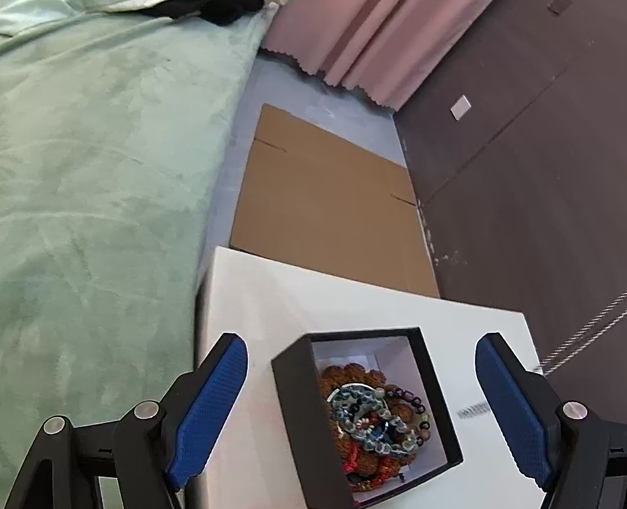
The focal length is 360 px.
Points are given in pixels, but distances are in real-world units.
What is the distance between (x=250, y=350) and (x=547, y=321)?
2.587ft

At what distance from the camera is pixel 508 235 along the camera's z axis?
3.017 feet

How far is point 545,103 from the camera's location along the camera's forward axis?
0.866 metres

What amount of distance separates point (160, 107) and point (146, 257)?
0.628 ft

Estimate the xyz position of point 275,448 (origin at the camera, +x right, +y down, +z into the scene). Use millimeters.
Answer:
(-29, 133, 219)

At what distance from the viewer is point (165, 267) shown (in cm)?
25.8

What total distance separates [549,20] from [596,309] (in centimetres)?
104.4

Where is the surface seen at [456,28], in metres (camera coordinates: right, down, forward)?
(0.604, -1.011, 1.254)

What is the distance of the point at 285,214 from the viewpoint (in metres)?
0.993

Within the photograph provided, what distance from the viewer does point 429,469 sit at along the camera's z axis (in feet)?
0.723

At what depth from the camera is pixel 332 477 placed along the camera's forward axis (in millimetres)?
179

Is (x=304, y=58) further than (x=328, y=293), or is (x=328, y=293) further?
(x=304, y=58)

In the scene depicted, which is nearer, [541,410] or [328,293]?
[541,410]

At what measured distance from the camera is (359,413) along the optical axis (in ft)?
0.797

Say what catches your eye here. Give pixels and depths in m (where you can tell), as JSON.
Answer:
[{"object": "black jewelry box", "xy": [367, 418], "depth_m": 0.241}, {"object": "green cover", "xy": [39, 186]}, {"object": "white table", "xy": [299, 302], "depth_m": 0.300}, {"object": "flattened cardboard sheet", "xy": [323, 197], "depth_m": 1.112}, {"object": "dark wall panel", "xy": [617, 129], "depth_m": 0.625}]

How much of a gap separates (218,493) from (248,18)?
2.397 feet

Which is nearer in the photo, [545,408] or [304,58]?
[545,408]

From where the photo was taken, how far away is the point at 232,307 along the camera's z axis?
0.266 m
